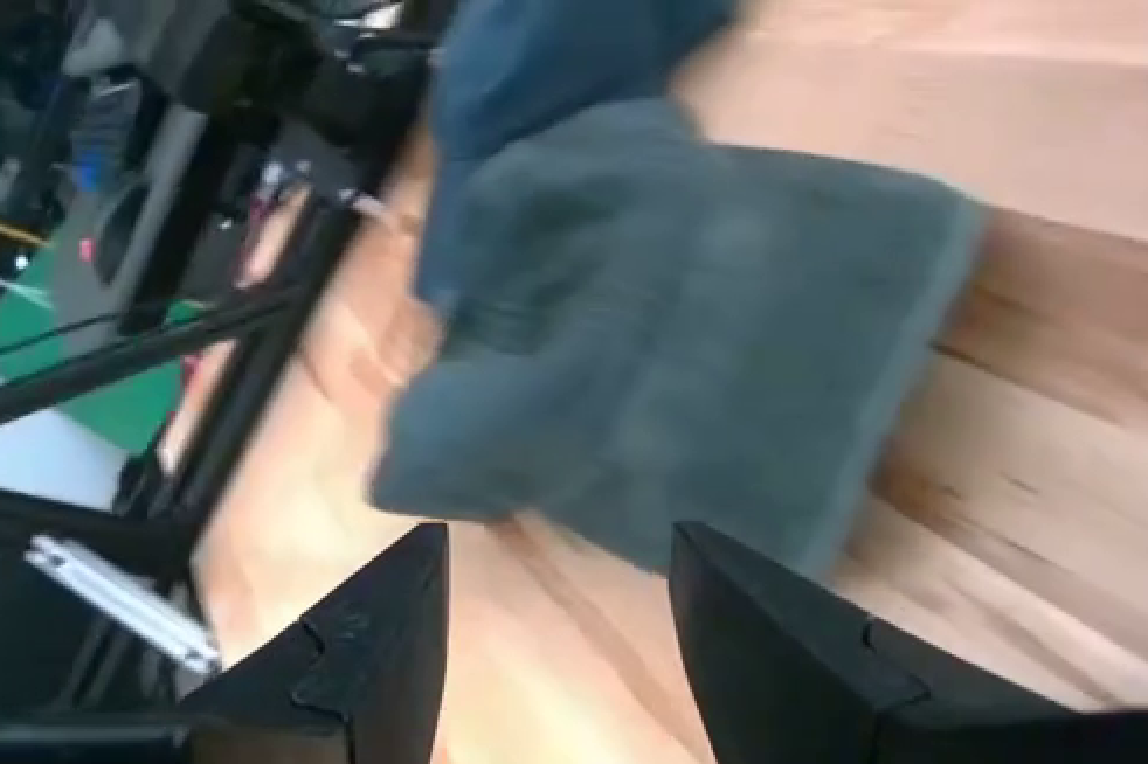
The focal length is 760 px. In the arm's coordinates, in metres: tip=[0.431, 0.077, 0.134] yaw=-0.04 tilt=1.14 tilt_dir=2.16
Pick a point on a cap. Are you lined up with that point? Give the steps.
Cap: pixel (674, 328)
Spot straight below the gripper: (987, 654)
Offset right in the picture ≈ -0.044 m
Offset up in the picture ≈ 0.098 m
Picture right, in the arm's axes = (cos(yaw), sin(yaw)) = (cos(-0.04), sin(-0.04)) = (0.999, -0.040)
Picture up, in the arm's axes = (-sin(yaw), cos(yaw)) = (0.040, 0.999)
Move = offset right · picture right + offset up · picture up = -0.044 · (0.999, -0.040) + 0.098 · (0.040, 0.999) = (-0.040, 0.100) m
Target = tip + move = (0.431, 0.077) + (-0.040, 0.100) = (0.391, 0.177) m
Distance to move = √((-0.040)² + 0.100²) = 0.108 m
Lined up (within 0.02 m)? 0.108 ≥ 0.02, so no
